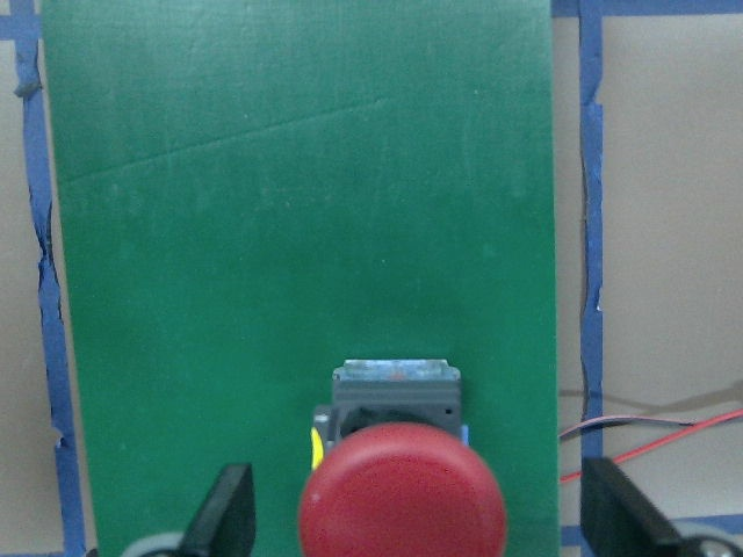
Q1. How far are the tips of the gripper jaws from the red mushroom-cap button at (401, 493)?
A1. 3.0 cm

